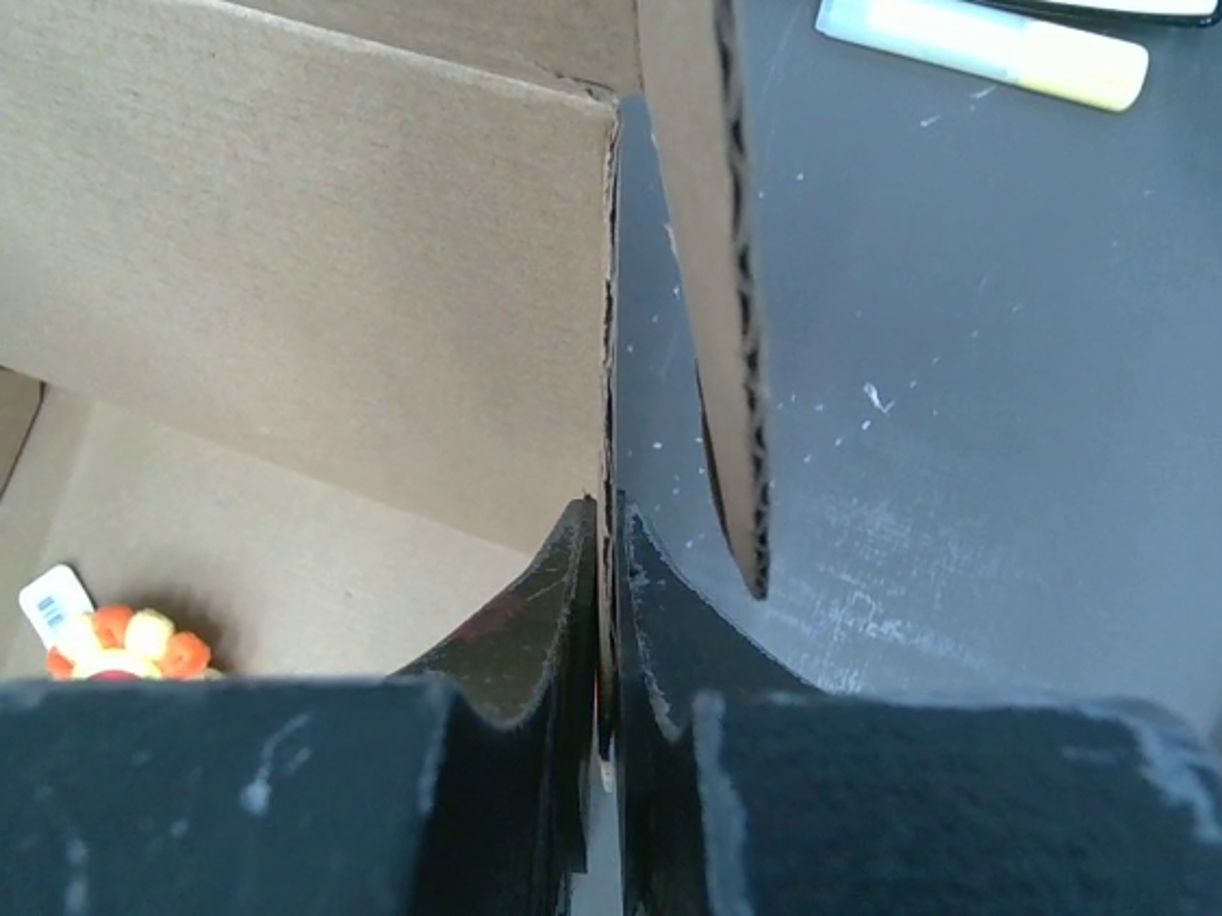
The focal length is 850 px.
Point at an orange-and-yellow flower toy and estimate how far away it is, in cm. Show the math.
Pixel: (116, 643)
Edges: (55, 642), (205, 642)
Apparent span = 205 − 55 = 150 px
True span ≈ 5.4 cm
Depth = focal length × true span / apparent span = 850 × 5.4 / 150 = 30.6 cm
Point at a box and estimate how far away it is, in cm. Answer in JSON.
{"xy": [274, 129], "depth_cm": 12.7}
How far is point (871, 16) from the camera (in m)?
0.313
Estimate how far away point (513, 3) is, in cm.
9.5
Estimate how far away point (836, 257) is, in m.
0.318
